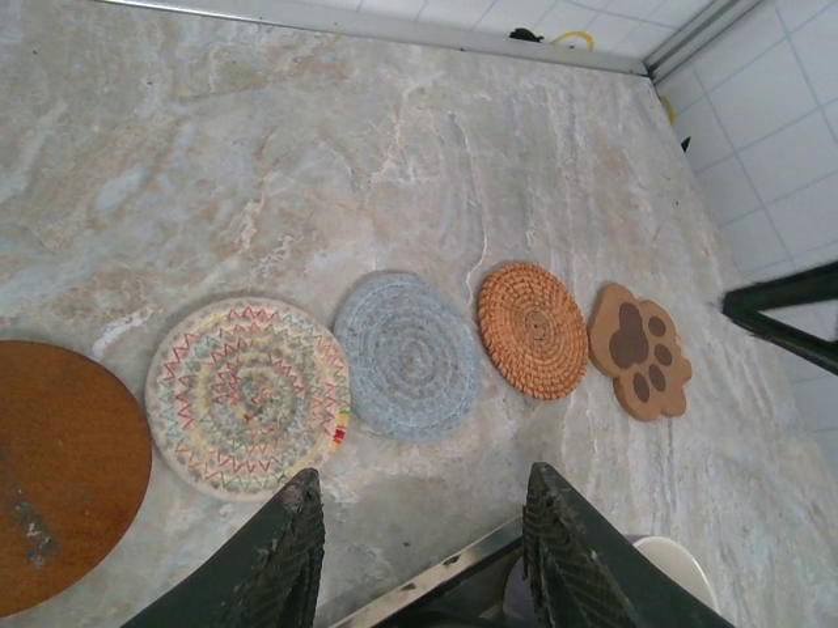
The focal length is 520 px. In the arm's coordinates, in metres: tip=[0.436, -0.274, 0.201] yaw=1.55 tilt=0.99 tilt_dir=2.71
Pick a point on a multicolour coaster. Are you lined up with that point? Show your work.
Multicolour coaster: pixel (246, 397)
Going straight down, the gripper lands at: (220, 515)
Error right in the image ≈ 0.005 m
Error up in the image ≈ 0.058 m
Image right, in the arm's axes = (cos(yaw), sin(yaw)) = (cos(1.55), sin(1.55)) = (0.021, 1.000)
Image up, in the arm's axes = (-sin(yaw), cos(yaw)) = (-1.000, 0.021)
Move = error right * image right + error up * image up = 0.005 * (0.021, 1.000) + 0.058 * (-1.000, 0.021) = (-0.058, 0.006) m
Target = tip + move = (0.436, -0.274) + (-0.058, 0.006) = (0.378, -0.268) m
Length of the move = sqrt((-0.058)^2 + 0.006^2) = 0.058 m
Lined up (within 0.02 m)? 0.058 >= 0.02, so no
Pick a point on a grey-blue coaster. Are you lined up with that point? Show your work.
Grey-blue coaster: pixel (406, 353)
Going straight down, the gripper lands at: (220, 515)
Error right in the image ≈ 0.098 m
Error up in the image ≈ 0.096 m
Image right, in the arm's axes = (cos(yaw), sin(yaw)) = (cos(1.55), sin(1.55)) = (0.021, 1.000)
Image up, in the arm's axes = (-sin(yaw), cos(yaw)) = (-1.000, 0.021)
Move = error right * image right + error up * image up = 0.098 * (0.021, 1.000) + 0.096 * (-1.000, 0.021) = (-0.094, 0.100) m
Target = tip + move = (0.436, -0.274) + (-0.094, 0.100) = (0.342, -0.174) m
Length of the move = sqrt((-0.094)^2 + 0.100^2) = 0.137 m
Lined up (within 0.02 m)? 0.137 >= 0.02, so no
